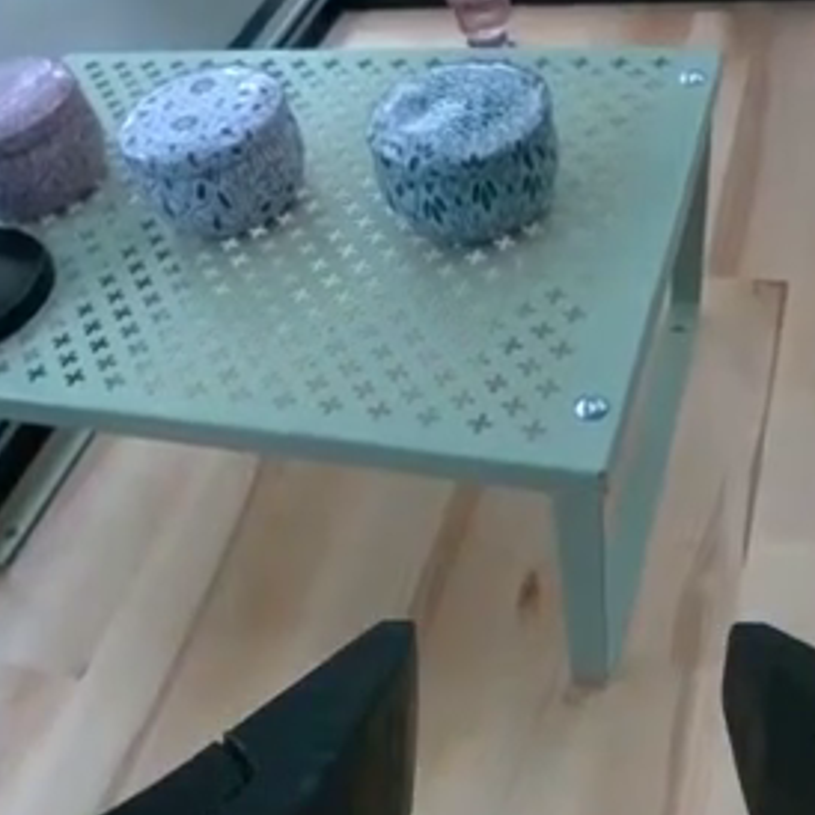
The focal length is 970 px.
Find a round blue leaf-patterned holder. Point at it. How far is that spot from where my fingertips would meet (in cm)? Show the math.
Where the fingertips would meet: pixel (576, 659), depth ≈ 11.0 cm
Round blue leaf-patterned holder: pixel (462, 138), depth ≈ 29.6 cm
Forward = object depth - fingertip depth = 29.6 - 11.0 = 18.6 cm
Right of the fingertips ≈ -1.8 cm
Down from the fingertips ≈ -12.8 cm
Total distance = √(forward² + right² + down²) = √(18.6² + (-1.8)² + (-12.8)²) = 22.7 cm
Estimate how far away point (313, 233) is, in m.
0.344
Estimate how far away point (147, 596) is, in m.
0.430
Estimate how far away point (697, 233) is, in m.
0.424
